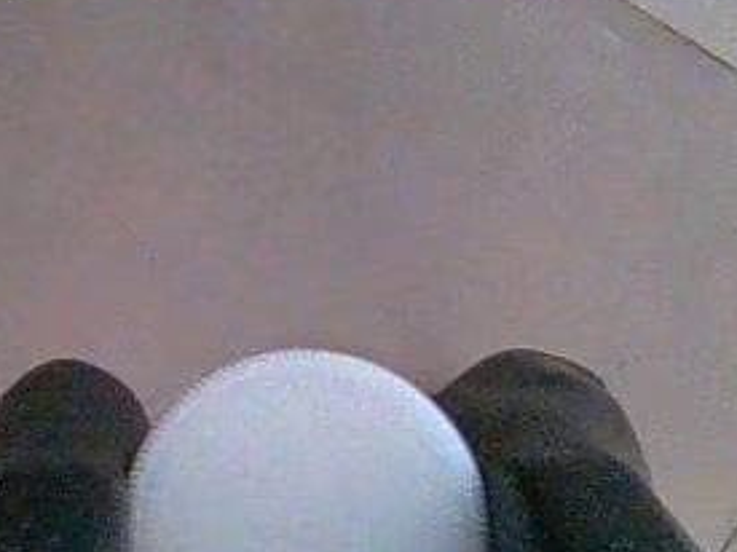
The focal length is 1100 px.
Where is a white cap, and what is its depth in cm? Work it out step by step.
Position in the image: (304, 494)
Edge pixels: (129, 537), (483, 537)
Span in the image = 483 - 129 = 354 px
Actual span ~ 2.6 cm
Distance = focal length * actual span / span in the image = 1100 * 2.6 / 354 = 8.1 cm
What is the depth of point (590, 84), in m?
0.647
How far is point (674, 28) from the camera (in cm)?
64.4
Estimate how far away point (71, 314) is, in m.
0.668
